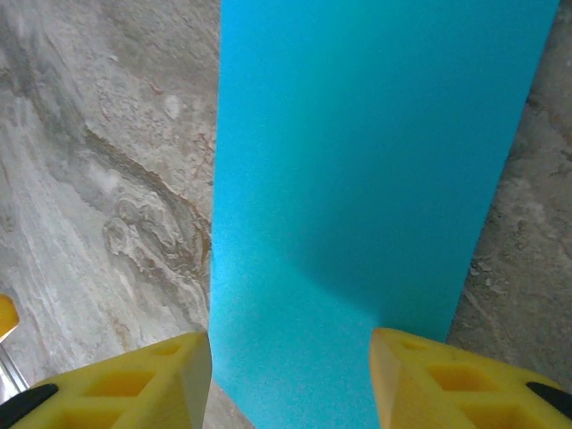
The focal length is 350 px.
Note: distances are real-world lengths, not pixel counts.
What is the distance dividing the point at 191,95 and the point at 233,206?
0.165 feet

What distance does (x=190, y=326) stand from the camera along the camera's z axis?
0.573 feet

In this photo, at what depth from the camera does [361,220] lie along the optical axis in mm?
100

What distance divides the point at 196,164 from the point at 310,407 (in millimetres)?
107

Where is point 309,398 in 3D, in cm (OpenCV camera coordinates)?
(0.8, 6.8, 12.8)

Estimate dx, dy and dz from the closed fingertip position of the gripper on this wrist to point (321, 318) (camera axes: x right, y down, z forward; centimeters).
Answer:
(1.0, -0.1, 2.3)

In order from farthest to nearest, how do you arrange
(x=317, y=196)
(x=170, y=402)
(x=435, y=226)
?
(x=317, y=196) → (x=435, y=226) → (x=170, y=402)

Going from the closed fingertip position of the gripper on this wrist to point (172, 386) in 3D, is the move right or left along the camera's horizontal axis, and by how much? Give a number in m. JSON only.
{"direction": "left", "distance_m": 0.023}

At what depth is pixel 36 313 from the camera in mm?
339

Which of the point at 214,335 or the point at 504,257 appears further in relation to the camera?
the point at 214,335

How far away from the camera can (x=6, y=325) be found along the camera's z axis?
0.163 m

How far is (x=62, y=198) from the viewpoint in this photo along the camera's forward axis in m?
0.248

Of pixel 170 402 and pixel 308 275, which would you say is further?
pixel 308 275

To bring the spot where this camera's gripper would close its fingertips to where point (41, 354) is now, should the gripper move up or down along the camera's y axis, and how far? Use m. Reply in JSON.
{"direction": "down", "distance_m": 0.107}

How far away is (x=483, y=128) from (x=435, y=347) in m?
0.050

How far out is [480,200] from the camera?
80 millimetres

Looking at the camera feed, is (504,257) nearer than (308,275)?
Yes

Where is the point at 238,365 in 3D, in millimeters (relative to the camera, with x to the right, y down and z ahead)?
(-22, 66, 153)

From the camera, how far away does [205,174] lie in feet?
0.485

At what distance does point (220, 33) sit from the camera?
129 mm

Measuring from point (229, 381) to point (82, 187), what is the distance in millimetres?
155

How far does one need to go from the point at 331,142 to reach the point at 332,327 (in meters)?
0.059

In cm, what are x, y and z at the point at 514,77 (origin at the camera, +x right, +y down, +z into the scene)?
(4.8, -2.9, 7.2)

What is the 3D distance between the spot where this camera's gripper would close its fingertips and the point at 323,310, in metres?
0.025

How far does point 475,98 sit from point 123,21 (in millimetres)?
162

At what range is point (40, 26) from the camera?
22.0 centimetres

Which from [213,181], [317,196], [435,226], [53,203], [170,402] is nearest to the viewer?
[170,402]
